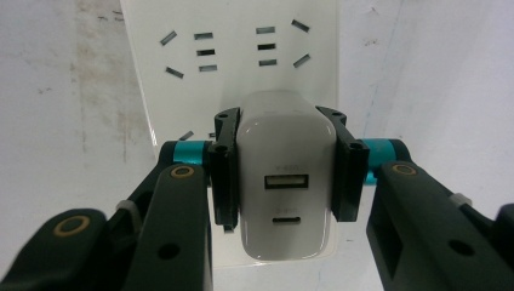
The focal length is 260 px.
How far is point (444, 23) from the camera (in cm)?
13.5
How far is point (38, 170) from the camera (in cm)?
15.6
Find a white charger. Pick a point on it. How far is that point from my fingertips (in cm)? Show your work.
Where the fingertips would meet: pixel (277, 160), depth ~ 11.2 cm
White charger: pixel (286, 132), depth ~ 6.9 cm
Ahead = object depth - fingertip depth = 6.9 - 11.2 = -4.3 cm
Right of the fingertips ~ -0.1 cm
Down from the fingertips ~ -1.0 cm
Distance = sqrt(ahead**2 + right**2 + down**2) = sqrt((-4.3)**2 + (-0.1)**2 + (-1.0)**2) = 4.4 cm
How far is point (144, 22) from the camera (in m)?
0.105
